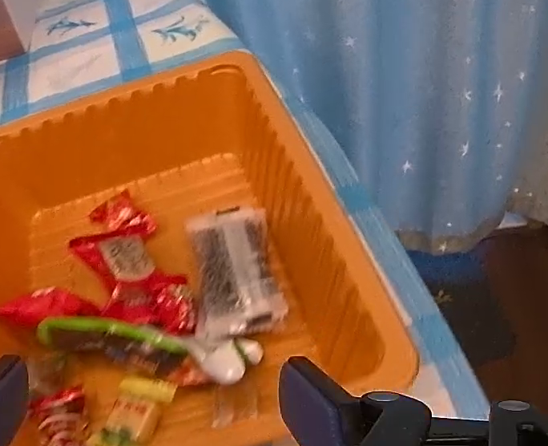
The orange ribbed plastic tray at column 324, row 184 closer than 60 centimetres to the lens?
yes
